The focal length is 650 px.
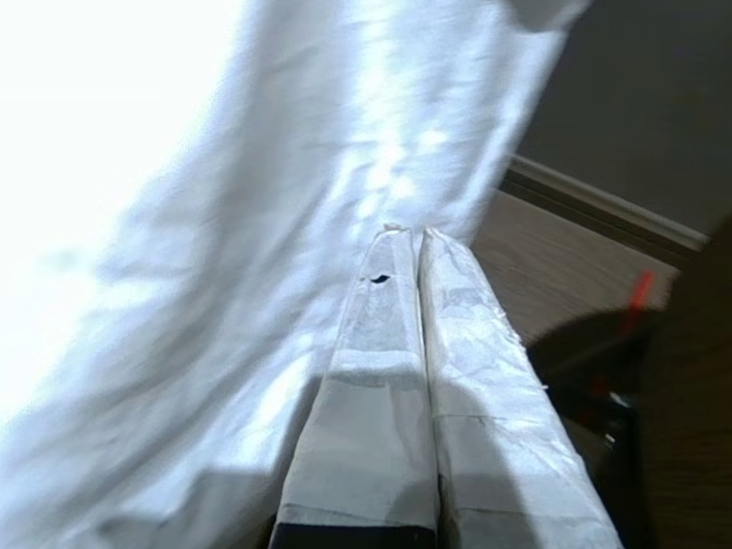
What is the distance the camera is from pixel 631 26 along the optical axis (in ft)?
1.941

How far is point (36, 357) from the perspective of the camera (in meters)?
0.153

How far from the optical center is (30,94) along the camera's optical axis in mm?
150

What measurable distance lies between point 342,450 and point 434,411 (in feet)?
0.044

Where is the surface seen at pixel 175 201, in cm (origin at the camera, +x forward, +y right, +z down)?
(16.4, -4.8, -1.9)

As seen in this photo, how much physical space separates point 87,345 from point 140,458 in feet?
0.138

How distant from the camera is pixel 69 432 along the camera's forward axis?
0.160 metres

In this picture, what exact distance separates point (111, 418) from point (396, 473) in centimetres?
11.6

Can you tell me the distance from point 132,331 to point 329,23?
0.363 feet

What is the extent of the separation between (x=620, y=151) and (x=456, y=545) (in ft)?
2.528

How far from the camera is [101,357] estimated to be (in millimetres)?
161

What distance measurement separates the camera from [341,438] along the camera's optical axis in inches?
3.19

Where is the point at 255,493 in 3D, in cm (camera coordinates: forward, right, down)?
(21.6, -3.7, 7.3)

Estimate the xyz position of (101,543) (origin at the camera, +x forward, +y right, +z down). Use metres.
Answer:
(0.177, -0.073, 0.074)

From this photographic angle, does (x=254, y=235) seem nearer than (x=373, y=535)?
No

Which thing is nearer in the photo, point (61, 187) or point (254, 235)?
point (61, 187)

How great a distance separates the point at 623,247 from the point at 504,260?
0.165m

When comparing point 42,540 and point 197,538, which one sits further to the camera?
point 197,538

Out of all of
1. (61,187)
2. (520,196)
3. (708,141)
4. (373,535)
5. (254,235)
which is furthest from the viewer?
(520,196)

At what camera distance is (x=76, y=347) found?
0.157 m

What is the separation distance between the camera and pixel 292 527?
7.2 cm

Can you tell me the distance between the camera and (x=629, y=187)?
0.824 m

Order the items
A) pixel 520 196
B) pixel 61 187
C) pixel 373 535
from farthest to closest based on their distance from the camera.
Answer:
1. pixel 520 196
2. pixel 61 187
3. pixel 373 535
